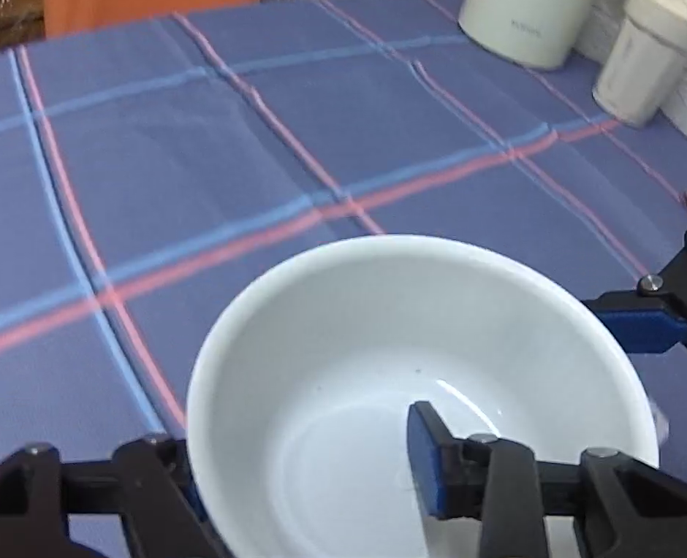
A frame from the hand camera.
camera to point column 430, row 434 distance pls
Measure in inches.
Looks like 4.6 in.
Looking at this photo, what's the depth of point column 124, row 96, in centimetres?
It's 34.4 cm away.
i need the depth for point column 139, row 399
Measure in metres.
0.212 m.
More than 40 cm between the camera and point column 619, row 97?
Yep.
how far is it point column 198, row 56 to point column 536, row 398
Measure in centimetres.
It's about 36.7 cm.
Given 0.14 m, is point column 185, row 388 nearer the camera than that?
Nope.
